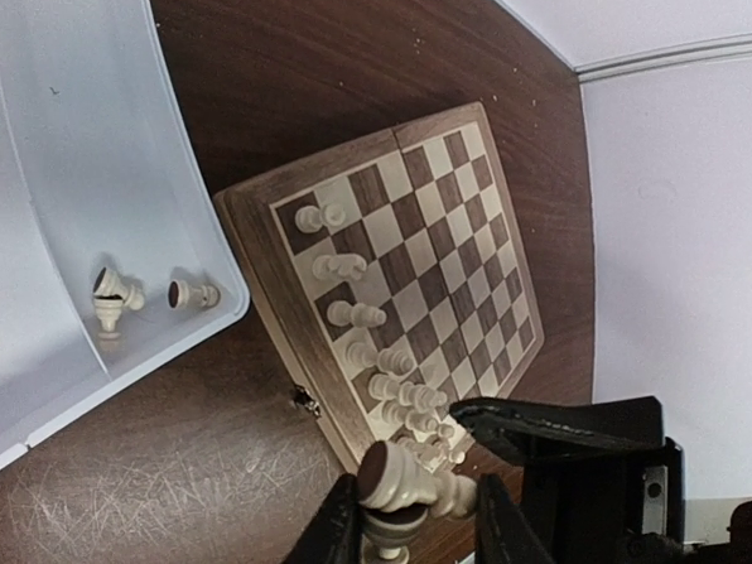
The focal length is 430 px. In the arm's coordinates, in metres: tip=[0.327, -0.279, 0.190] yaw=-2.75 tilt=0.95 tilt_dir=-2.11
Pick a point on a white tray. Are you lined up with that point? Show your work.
White tray: pixel (101, 186)
Spot straight below the gripper: (419, 493)
Gap right in the picture ≈ -0.054 m
Gap up in the picture ≈ 0.106 m
Picture right, in the arm's axes = (cos(yaw), sin(yaw)) = (cos(-2.75), sin(-2.75)) = (-0.924, -0.382)
Picture up, in the arm's axes = (-sin(yaw), cos(yaw)) = (0.382, -0.924)
Move = gap right * picture right + gap up * picture up = -0.054 * (-0.924, -0.382) + 0.106 * (0.382, -0.924) = (0.090, -0.077) m
Target = tip + move = (0.327, -0.279) + (0.090, -0.077) = (0.417, -0.356) m
Distance to move = sqrt(0.090^2 + (-0.077)^2) = 0.118 m
Lined up (within 0.02 m)? 0.118 >= 0.02, so no
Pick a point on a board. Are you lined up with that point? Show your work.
Board: pixel (420, 192)
Spot straight below the gripper: (419, 493)
Gap right in the picture ≈ 0.171 m
Gap up in the picture ≈ 0.136 m
Picture right, in the arm's axes = (cos(yaw), sin(yaw)) = (cos(-2.75), sin(-2.75)) = (-0.924, -0.382)
Picture up, in the arm's axes = (-sin(yaw), cos(yaw)) = (0.382, -0.924)
Move = gap right * picture right + gap up * picture up = 0.171 * (-0.924, -0.382) + 0.136 * (0.382, -0.924) = (-0.106, -0.191) m
Target = tip + move = (0.327, -0.279) + (-0.106, -0.191) = (0.221, -0.470) m
Distance to move = sqrt((-0.106)^2 + (-0.191)^2) = 0.218 m
Lined up (within 0.02 m)? 0.218 >= 0.02, so no
